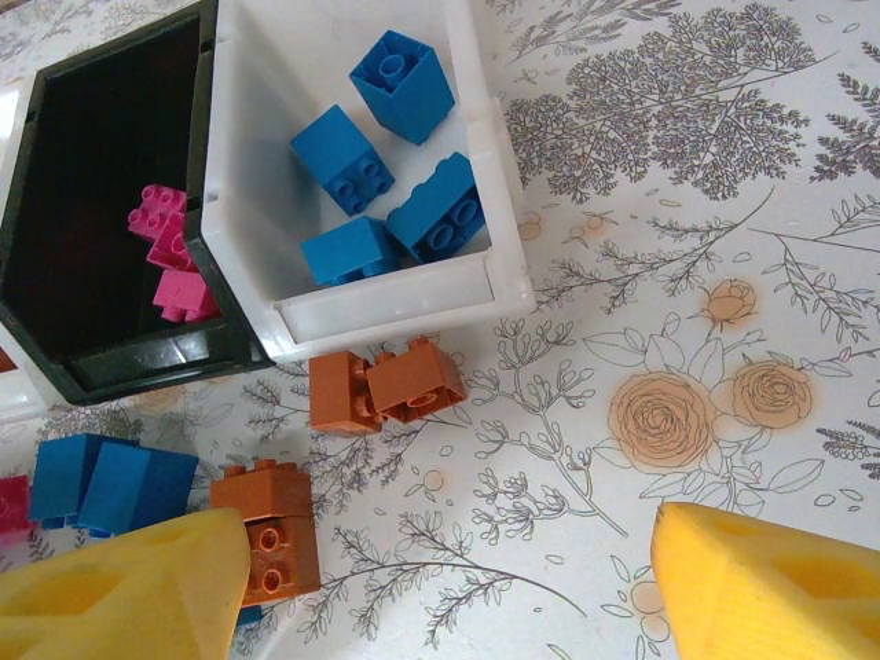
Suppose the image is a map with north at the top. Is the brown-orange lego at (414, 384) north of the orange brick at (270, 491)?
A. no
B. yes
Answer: B. yes
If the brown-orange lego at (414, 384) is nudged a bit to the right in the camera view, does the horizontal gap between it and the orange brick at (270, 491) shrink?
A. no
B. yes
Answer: A. no
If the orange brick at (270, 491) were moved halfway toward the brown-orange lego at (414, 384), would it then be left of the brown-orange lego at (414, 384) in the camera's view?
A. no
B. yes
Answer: B. yes
